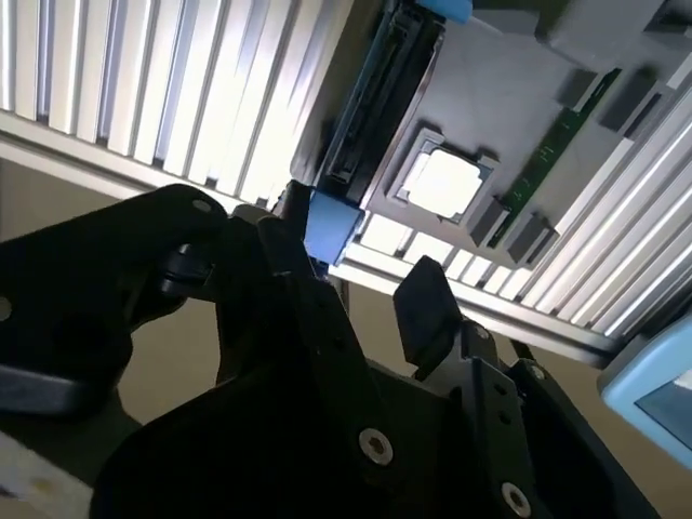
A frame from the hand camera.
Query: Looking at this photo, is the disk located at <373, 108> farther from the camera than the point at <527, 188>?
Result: No.
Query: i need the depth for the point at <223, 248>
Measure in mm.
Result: Its depth is about 103mm.
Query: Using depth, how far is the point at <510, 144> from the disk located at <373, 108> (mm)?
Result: They're about 185mm apart.
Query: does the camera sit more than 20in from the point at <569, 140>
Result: No.
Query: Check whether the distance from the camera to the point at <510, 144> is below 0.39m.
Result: Yes.
